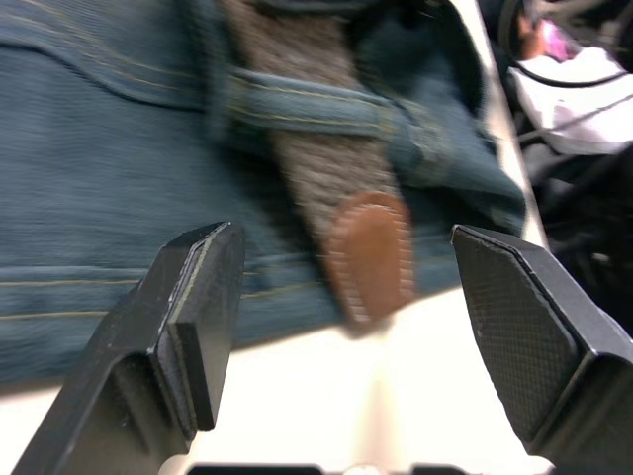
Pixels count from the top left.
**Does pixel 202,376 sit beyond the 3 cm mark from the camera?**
Yes

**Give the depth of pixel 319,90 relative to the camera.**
About 11.6 cm

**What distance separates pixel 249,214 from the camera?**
About 11.9 cm

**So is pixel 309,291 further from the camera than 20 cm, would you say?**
No

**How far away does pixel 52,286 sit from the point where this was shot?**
About 8.1 cm

